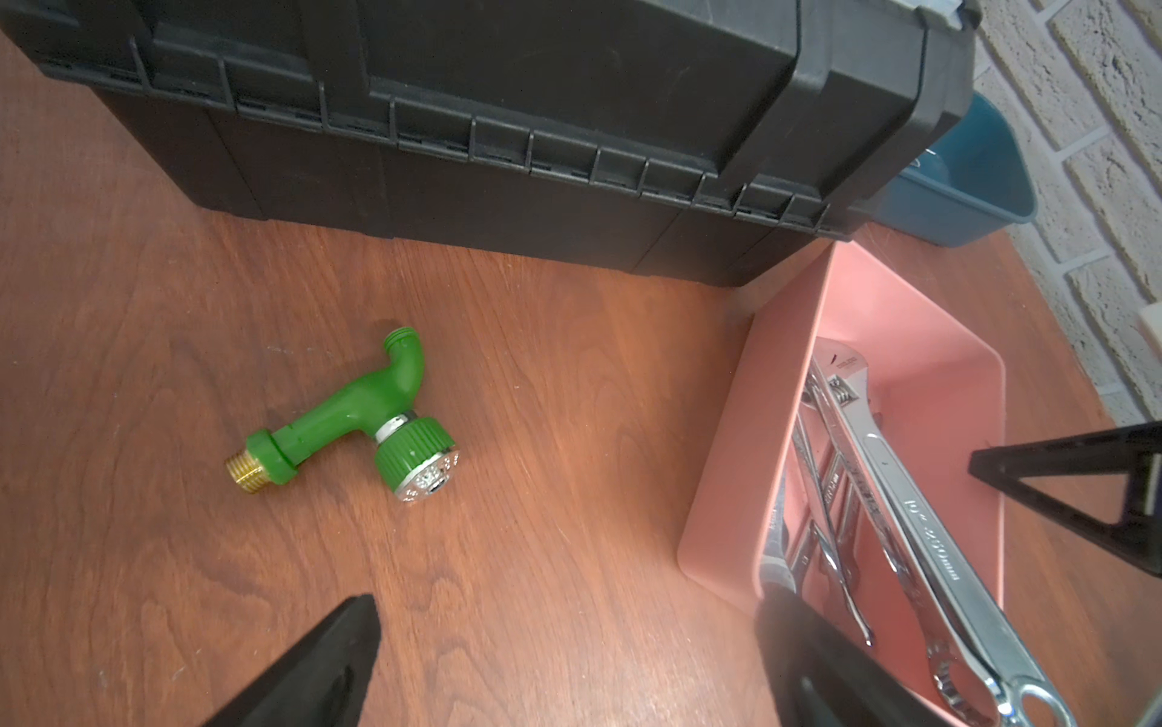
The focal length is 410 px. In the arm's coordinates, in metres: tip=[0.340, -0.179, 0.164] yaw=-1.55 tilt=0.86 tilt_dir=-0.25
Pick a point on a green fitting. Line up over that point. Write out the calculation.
Green fitting: at (417, 455)
Going straight down, the gripper lands at: (495, 557)
Offset right in the image ≈ -0.045 m
Offset up in the image ≈ 0.046 m
Image right, in the arm's axes = (cos(yaw), sin(yaw)) = (cos(-1.55), sin(-1.55)) = (0.021, -1.000)
Image up, in the arm's axes = (-sin(yaw), cos(yaw)) = (1.000, 0.021)
Move = offset right × image right + offset up × image up = -0.045 × (0.021, -1.000) + 0.046 × (1.000, 0.021) = (0.045, 0.046) m
New position = tip + move = (0.340, -0.179) + (0.045, 0.046) = (0.385, -0.133) m
Length of the move = √(0.045² + 0.046²) = 0.064 m
Lined up before moving (within 0.02 m)? 0.064 ≥ 0.02, so no
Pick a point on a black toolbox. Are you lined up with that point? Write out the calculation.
Black toolbox: at (659, 137)
Going straight down, the gripper lands at: (495, 557)
Offset right in the image ≈ 0.054 m
Offset up in the image ≈ 0.182 m
Image right, in the arm's axes = (cos(yaw), sin(yaw)) = (cos(-1.55), sin(-1.55)) = (0.021, -1.000)
Image up, in the arm's axes = (-sin(yaw), cos(yaw)) = (1.000, 0.021)
Move = offset right × image right + offset up × image up = 0.054 × (0.021, -1.000) + 0.182 × (1.000, 0.021) = (0.183, -0.050) m
New position = tip + move = (0.340, -0.179) + (0.183, -0.050) = (0.523, -0.229) m
Length of the move = √(0.183² + (-0.050)²) = 0.190 m
Lined up (within 0.02 m)? 0.190 ≥ 0.02, so no
